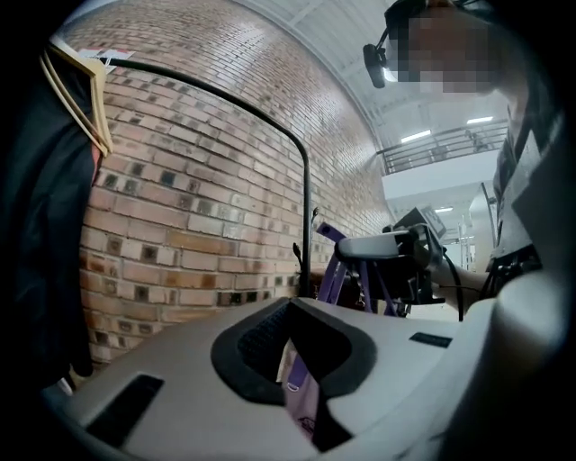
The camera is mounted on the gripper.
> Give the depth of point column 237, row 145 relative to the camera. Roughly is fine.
0.52 meters
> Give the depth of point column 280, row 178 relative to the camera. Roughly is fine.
0.67 meters
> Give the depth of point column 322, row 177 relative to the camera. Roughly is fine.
0.94 meters
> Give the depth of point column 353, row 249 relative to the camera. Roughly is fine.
0.15 meters
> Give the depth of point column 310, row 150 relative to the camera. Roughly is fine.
0.88 meters
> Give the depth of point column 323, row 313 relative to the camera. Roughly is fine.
0.08 meters
